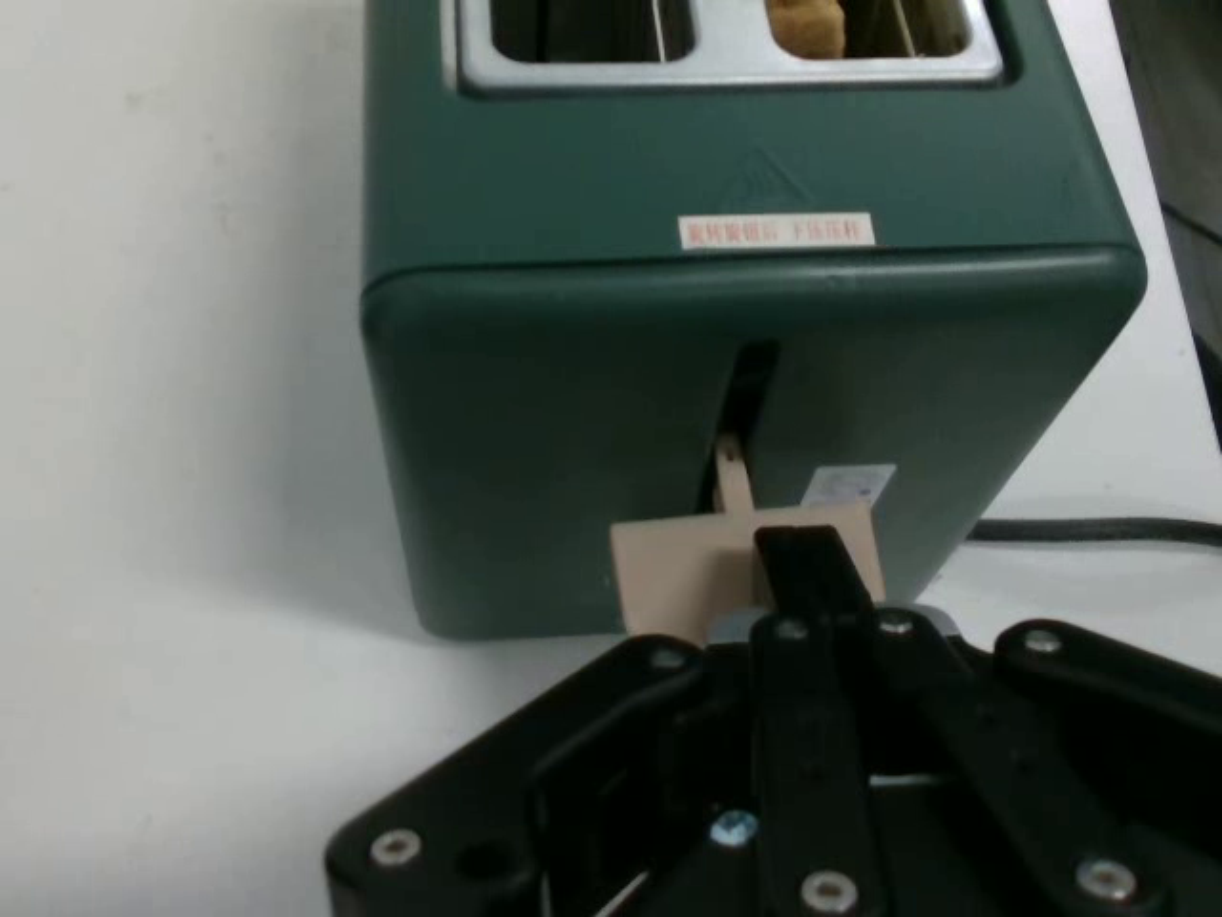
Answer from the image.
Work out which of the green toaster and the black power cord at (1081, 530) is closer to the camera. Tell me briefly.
The green toaster is in front.
